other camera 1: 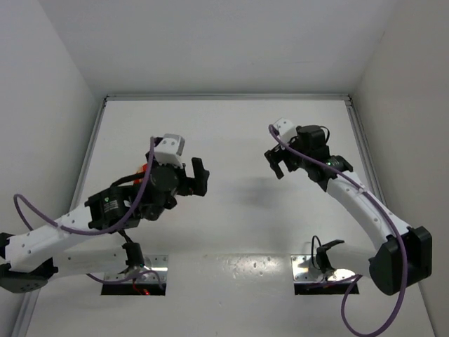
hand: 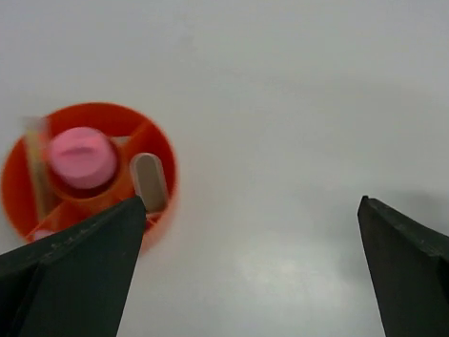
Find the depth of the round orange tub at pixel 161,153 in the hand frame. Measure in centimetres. 39.1 cm.
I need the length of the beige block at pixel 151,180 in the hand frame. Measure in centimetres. 6.3 cm.
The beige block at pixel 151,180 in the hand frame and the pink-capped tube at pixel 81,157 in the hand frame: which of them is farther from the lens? The beige block.
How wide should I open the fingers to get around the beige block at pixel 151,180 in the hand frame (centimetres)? 3.1 cm.
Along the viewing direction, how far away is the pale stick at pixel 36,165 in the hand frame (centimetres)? 34.1 cm.
